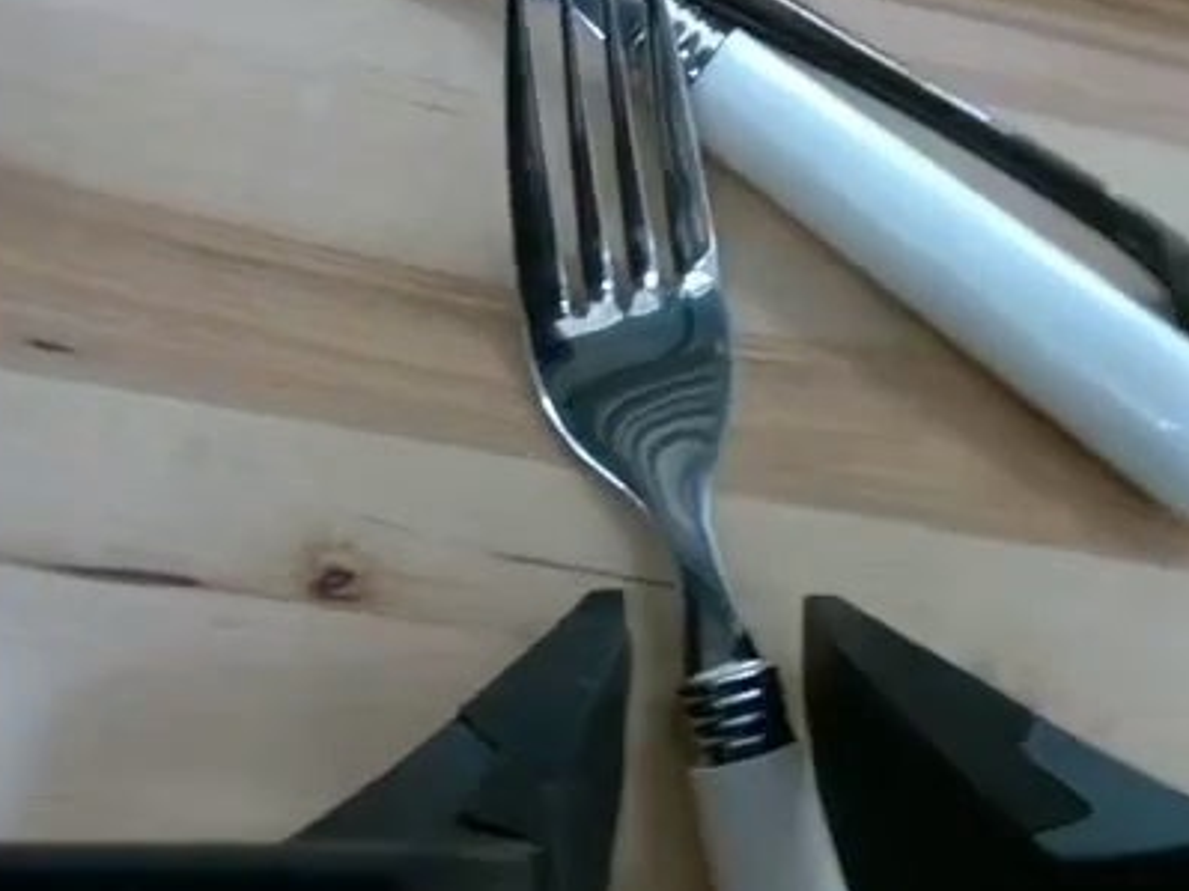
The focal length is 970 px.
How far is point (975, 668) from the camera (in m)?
0.094
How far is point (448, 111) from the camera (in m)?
0.093
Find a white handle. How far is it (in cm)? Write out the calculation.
Pixel: (1148, 397)
Endpoints: (944, 330), (1021, 223)
Size in the image = sqrt((1021 - 944)**2 + (330 - 223)**2) = 132 px
True size ~ 1.2 cm
Distance = focal length * true size / size in the image = 970 * 1.2 / 132 = 8.8 cm
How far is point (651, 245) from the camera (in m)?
0.093
